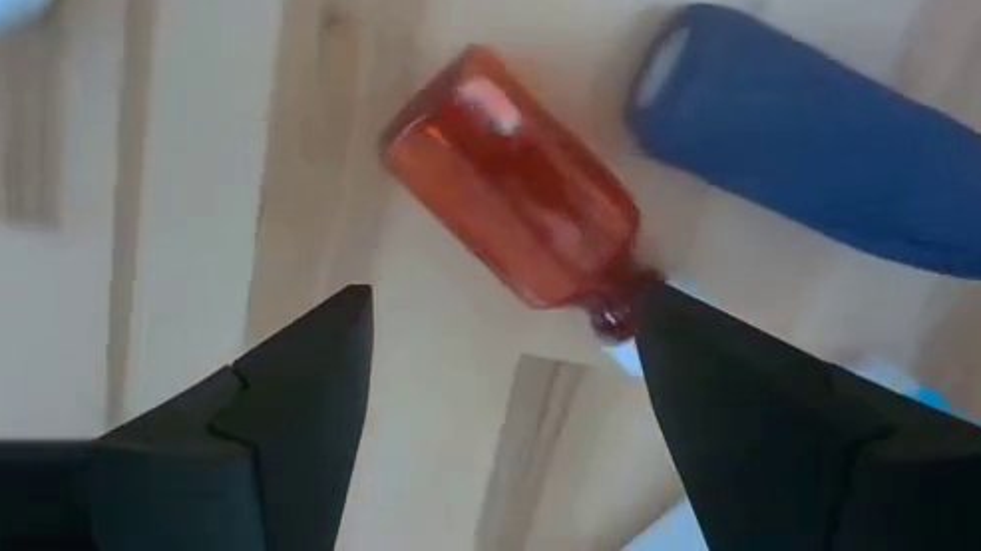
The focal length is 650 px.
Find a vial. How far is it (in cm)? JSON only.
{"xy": [516, 203], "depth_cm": 16.7}
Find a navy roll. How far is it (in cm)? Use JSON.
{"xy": [840, 142], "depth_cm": 15.3}
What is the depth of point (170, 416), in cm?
6.2
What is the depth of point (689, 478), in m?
0.087
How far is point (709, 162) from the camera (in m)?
0.159
